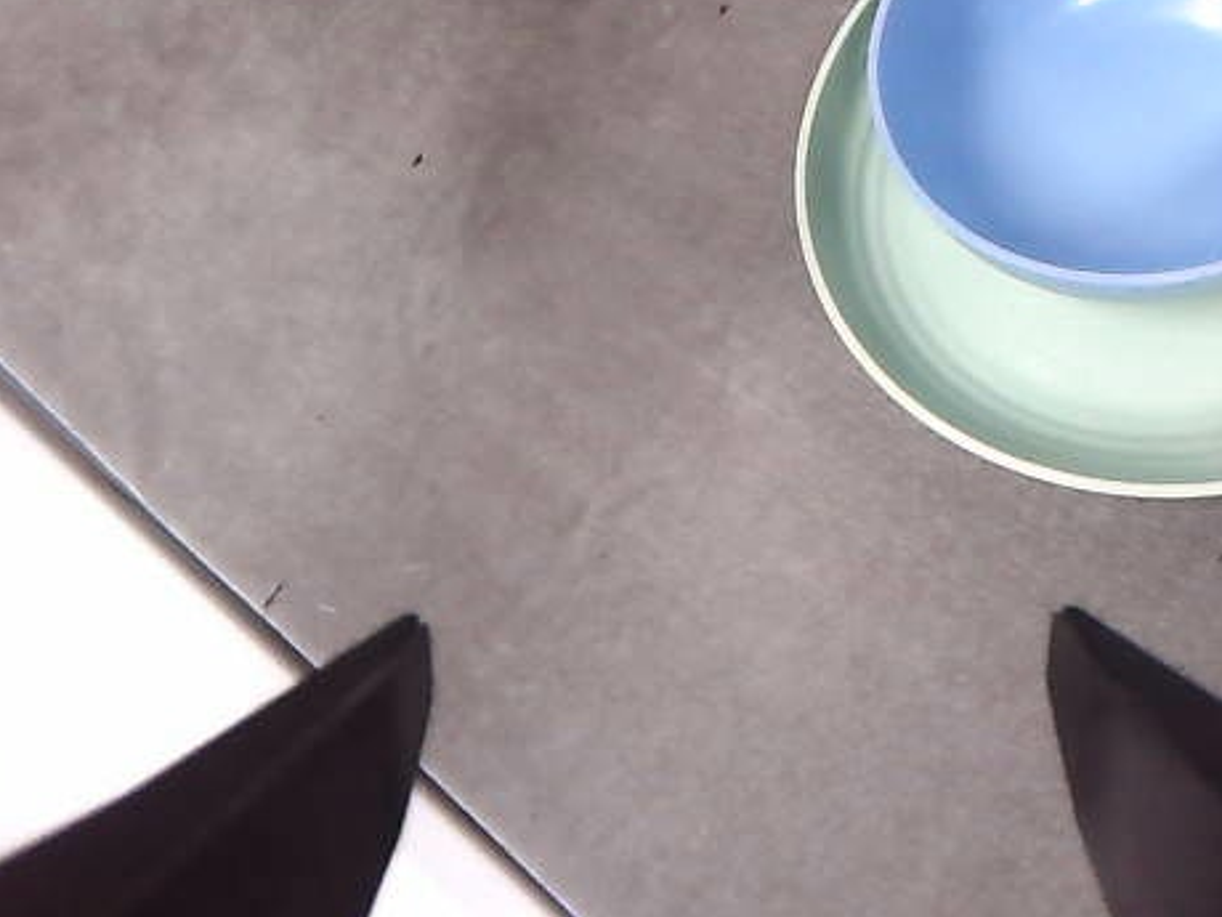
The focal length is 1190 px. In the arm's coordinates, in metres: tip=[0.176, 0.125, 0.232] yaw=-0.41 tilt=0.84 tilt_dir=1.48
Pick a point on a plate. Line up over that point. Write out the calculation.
Plate: pixel (1143, 407)
Spot straight below the gripper: (1009, 800)
Gap right in the picture ≈ 0.045 m
Gap up in the picture ≈ 0.100 m
Picture right, in the arm's axes = (cos(yaw), sin(yaw)) = (cos(-0.41), sin(-0.41)) = (0.917, -0.399)
Picture up, in the arm's axes = (-sin(yaw), cos(yaw)) = (0.399, 0.917)
Move = gap right * picture right + gap up * picture up = 0.045 * (0.917, -0.399) + 0.100 * (0.399, 0.917) = (0.081, 0.074) m
New position = tip + move = (0.176, 0.125) + (0.081, 0.074) = (0.257, 0.199) m
Distance to move = sqrt(0.081^2 + 0.074^2) = 0.110 m
Lined up already (within 0.02 m)? 0.110 >= 0.02, so no
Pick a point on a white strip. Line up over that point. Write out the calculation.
White strip: pixel (27, 556)
Spot straight below the gripper: (1009, 800)
Gap right in the picture ≈ -0.334 m
Gap up in the picture ≈ 0.084 m
Picture right, in the arm's axes = (cos(yaw), sin(yaw)) = (cos(-0.41), sin(-0.41)) = (0.917, -0.399)
Picture up, in the arm's axes = (-sin(yaw), cos(yaw)) = (0.399, 0.917)
Move = gap right * picture right + gap up * picture up = -0.334 * (0.917, -0.399) + 0.084 * (0.399, 0.917) = (-0.273, 0.210) m
New position = tip + move = (0.176, 0.125) + (-0.273, 0.210) = (-0.097, 0.335) m
Distance to move = sqrt((-0.273)^2 + 0.210^2) = 0.344 m
Lined up already (within 0.02 m)? 0.344 >= 0.02, so no
